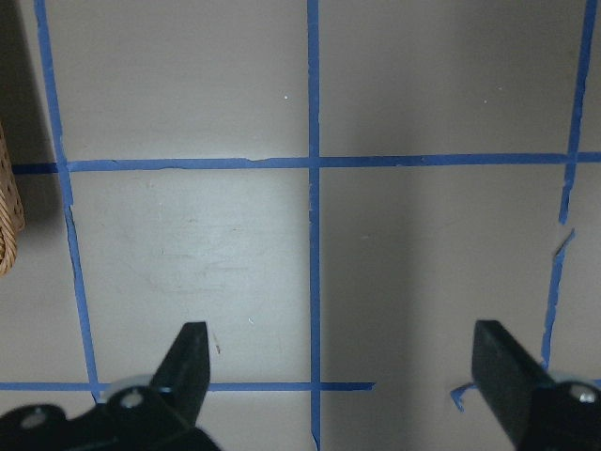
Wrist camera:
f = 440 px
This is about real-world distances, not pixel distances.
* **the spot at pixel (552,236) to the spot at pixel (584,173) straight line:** 2.6 in.
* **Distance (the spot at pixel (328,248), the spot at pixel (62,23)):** 12.5 in.
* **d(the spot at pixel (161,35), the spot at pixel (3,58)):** 5.9 in.
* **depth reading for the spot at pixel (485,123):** 15.9 in.
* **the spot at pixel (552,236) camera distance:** 16.9 in.
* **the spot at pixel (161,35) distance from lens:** 15.4 in.
